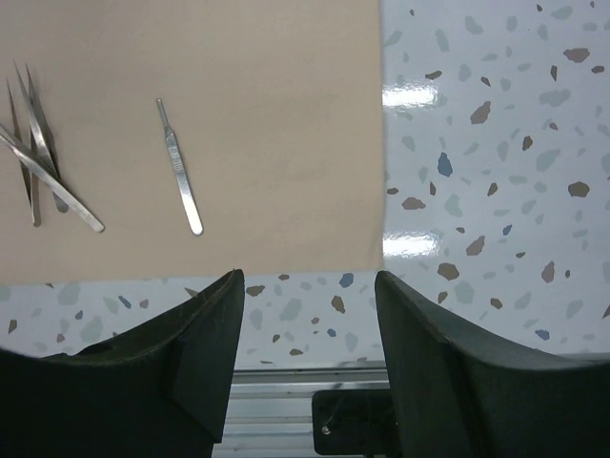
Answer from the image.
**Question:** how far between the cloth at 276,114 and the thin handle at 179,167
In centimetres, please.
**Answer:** approx 10.1 cm

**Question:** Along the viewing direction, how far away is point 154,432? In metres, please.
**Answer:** About 0.068 m from the camera.

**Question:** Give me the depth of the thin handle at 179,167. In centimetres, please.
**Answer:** That's 34.2 cm.

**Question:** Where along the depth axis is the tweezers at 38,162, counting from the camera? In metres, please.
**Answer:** Looks like 0.334 m.

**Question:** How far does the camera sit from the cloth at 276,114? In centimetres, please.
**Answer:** It's roughly 33.0 cm from the lens.

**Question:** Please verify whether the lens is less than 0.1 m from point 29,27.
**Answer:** no

